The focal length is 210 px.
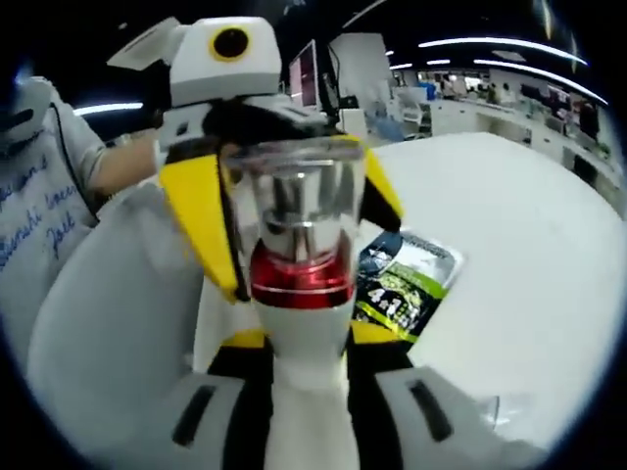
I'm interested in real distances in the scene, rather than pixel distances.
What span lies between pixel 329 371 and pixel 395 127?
355.5cm

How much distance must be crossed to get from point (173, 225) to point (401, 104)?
11.740 feet

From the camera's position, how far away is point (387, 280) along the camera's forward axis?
0.658 ft

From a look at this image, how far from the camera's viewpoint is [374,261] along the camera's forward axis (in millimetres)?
227

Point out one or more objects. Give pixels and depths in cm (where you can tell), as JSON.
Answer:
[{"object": "white table", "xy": [509, 225]}, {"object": "white bottle", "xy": [309, 362], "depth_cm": 8.2}, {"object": "clear cap", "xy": [294, 201]}]

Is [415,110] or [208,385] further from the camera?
[415,110]

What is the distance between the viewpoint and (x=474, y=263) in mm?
181

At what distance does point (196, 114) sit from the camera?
9.5cm

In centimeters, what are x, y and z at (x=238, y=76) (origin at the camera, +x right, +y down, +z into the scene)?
(-4.7, -10.1, 9.8)

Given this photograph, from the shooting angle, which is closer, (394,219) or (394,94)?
(394,219)

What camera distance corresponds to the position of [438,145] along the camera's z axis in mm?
521

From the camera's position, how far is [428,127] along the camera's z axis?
8.379ft

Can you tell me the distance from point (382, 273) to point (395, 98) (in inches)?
141.98

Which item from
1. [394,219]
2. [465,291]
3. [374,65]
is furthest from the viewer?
[374,65]

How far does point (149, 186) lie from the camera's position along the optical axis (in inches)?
10.99

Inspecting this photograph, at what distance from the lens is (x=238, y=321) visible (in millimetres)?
205

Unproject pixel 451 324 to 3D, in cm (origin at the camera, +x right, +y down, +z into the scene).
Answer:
(12.6, 8.2, 14.2)

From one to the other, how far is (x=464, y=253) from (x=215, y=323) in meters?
0.309
